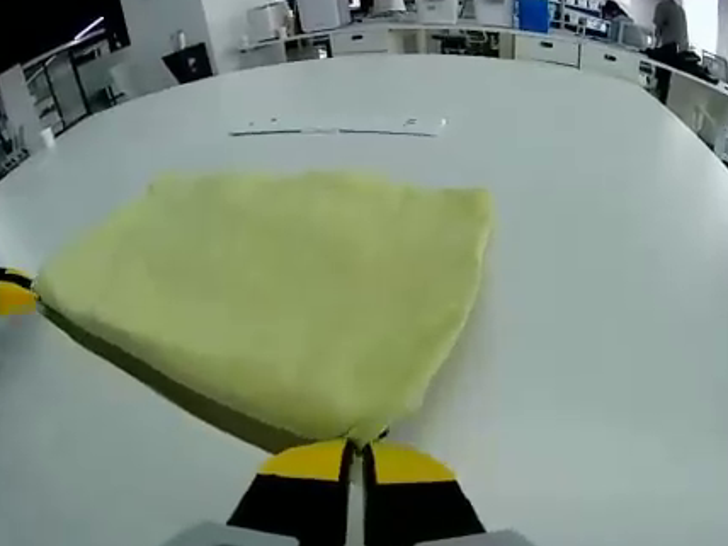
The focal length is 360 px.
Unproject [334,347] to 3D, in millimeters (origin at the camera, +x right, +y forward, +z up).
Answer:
(-13, 156, -33)

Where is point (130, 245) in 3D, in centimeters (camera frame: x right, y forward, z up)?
(-19.6, 25.4, 2.3)

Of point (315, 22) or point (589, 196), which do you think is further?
point (315, 22)

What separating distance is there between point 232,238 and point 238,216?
30 millimetres

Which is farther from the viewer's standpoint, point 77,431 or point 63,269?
point 63,269

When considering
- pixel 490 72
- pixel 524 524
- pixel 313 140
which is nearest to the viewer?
pixel 524 524

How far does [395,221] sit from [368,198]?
0.040 meters

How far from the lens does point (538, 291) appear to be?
19.0cm

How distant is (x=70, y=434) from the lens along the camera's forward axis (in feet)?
0.460

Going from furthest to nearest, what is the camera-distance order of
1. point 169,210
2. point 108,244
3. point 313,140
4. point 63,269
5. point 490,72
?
point 490,72
point 313,140
point 169,210
point 108,244
point 63,269

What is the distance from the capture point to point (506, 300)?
7.43 inches

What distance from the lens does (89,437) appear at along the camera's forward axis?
140mm

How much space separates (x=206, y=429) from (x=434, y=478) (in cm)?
11.5

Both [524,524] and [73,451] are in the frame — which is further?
[73,451]

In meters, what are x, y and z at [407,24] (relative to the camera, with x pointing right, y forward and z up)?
(0.281, 1.817, 1.537)

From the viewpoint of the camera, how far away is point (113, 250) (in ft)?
0.808

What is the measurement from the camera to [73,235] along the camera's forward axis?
0.321 metres

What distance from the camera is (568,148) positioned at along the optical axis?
0.331m

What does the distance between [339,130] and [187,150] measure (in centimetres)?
22.9

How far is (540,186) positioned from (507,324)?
16.0 centimetres

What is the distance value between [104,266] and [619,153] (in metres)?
0.527

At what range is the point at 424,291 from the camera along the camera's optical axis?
0.188m

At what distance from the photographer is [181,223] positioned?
0.282 metres
